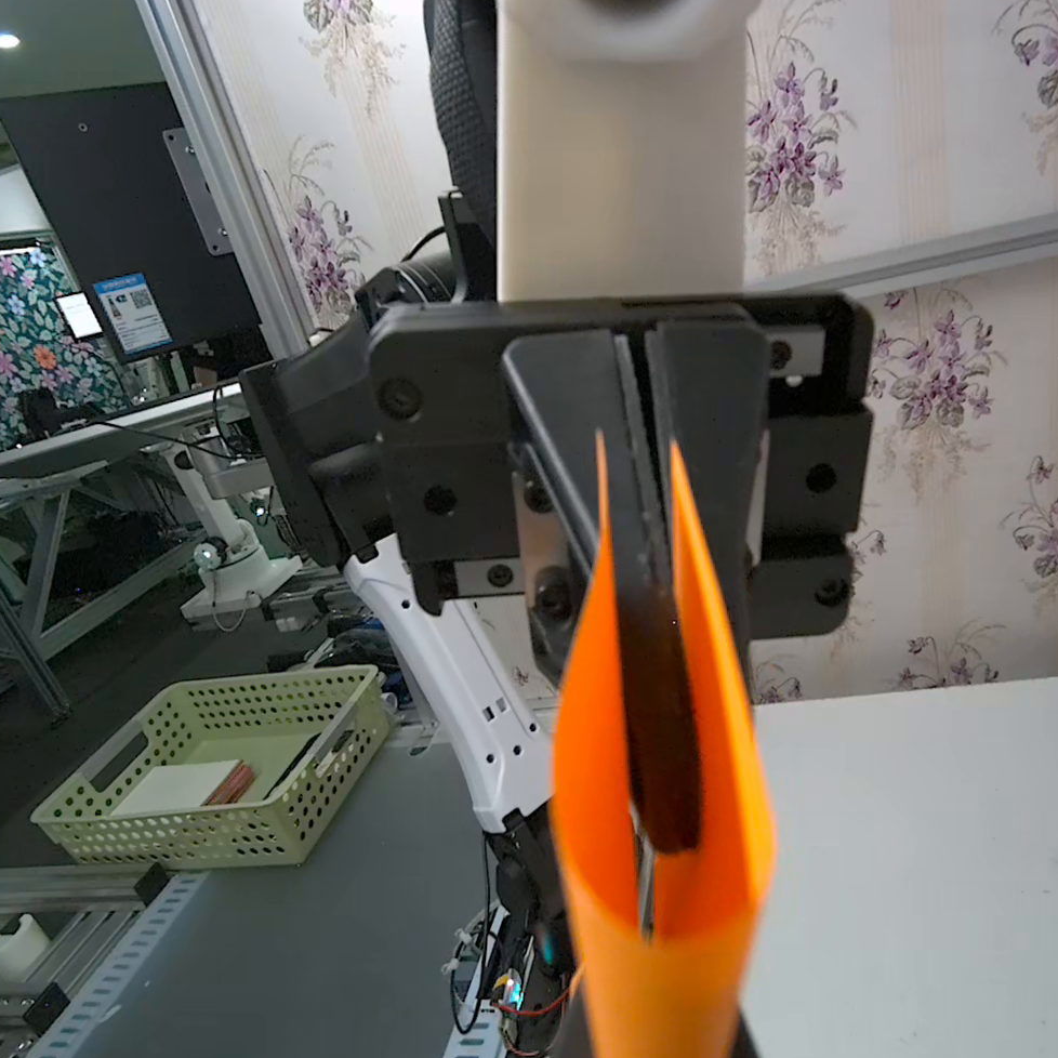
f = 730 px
Is a finger opening of 78 cm wide enough for the pale green basket seen at (x=253, y=715)?
Yes.
Consider the pale green basket seen at (x=253, y=715). Is the paper seen at (x=685, y=1027) to its right or its left in the image?
right
Is the pale green basket seen at (x=253, y=715) closer to the camera than the paper seen at (x=685, y=1027)? Answer closer if so, farther if not.
farther
